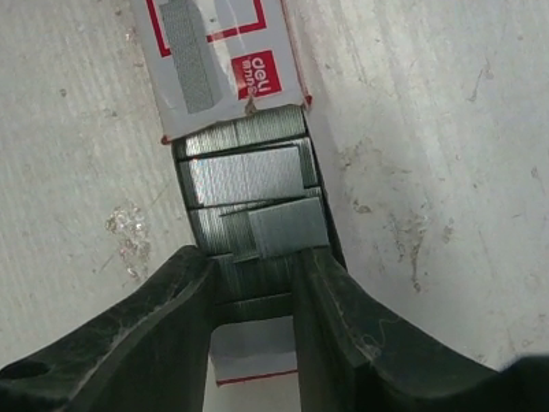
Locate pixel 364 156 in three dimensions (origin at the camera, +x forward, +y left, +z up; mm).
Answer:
(155, -23, 13)

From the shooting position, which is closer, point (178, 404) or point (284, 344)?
point (178, 404)

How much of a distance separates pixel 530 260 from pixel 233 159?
8.0cm

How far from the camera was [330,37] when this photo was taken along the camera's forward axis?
15.3cm

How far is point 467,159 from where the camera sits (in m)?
0.153

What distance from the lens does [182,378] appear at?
97 mm

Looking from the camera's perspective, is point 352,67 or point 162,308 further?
point 352,67

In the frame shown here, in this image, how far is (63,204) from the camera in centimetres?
16.5

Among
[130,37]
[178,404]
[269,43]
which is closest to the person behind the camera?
[178,404]

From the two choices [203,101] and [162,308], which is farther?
[203,101]

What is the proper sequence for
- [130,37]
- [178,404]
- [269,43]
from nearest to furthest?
[178,404]
[269,43]
[130,37]

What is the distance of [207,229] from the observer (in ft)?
0.489

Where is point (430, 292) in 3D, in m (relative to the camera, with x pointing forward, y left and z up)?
(0.157, -0.041, -0.023)

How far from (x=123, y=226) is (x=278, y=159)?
49mm

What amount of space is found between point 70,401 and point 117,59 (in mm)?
132

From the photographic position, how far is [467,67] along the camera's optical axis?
0.150 meters

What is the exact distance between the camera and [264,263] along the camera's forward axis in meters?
0.148

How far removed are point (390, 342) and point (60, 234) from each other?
11.2cm

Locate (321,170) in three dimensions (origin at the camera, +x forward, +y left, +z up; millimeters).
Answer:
(147, -11, 9)

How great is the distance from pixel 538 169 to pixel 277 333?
78mm

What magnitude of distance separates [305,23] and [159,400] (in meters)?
0.109

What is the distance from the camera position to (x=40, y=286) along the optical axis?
168 millimetres

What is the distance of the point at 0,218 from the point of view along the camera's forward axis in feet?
0.548
